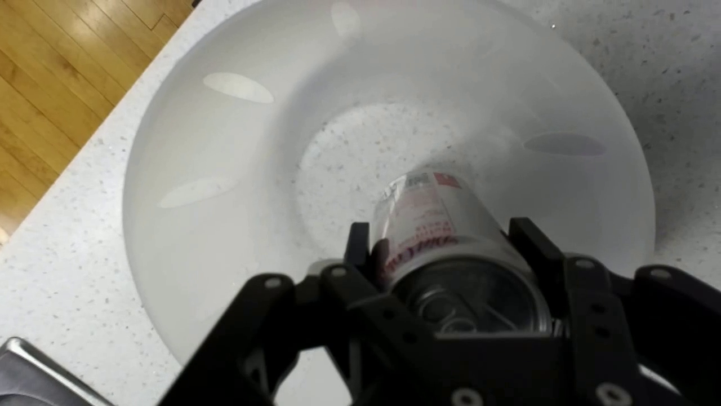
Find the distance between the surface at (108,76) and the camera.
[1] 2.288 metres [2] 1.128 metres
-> [2] 1.128 metres
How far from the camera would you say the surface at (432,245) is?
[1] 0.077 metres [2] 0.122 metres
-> [2] 0.122 metres
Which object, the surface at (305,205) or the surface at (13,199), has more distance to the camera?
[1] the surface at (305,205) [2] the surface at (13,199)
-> [2] the surface at (13,199)
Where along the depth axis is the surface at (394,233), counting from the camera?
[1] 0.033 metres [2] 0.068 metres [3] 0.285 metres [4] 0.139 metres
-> [4] 0.139 metres
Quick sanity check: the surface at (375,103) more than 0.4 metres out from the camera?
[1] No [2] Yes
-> [1] No
